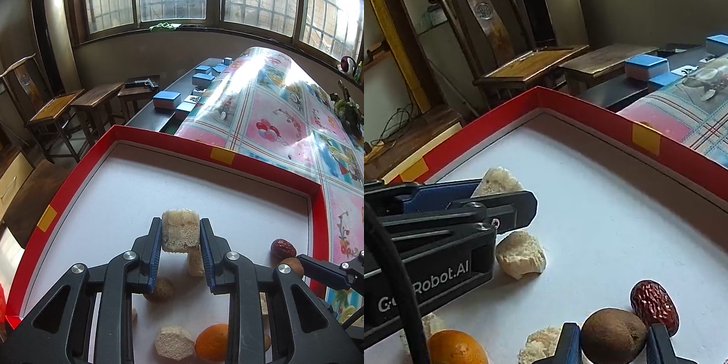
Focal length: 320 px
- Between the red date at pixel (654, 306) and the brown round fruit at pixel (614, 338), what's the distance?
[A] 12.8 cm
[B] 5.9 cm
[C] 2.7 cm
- C
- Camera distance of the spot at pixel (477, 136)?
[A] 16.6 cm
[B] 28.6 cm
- B
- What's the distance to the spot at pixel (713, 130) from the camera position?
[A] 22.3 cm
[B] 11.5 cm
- A
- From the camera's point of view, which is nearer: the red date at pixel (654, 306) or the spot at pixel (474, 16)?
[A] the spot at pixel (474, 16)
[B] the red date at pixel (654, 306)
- B
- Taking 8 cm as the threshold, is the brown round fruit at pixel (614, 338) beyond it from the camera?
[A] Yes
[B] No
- A
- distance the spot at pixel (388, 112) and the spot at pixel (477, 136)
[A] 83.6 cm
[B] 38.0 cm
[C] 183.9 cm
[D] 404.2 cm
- C
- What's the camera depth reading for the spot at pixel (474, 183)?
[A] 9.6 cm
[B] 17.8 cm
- B
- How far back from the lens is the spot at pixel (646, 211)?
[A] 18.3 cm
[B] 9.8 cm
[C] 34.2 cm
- A
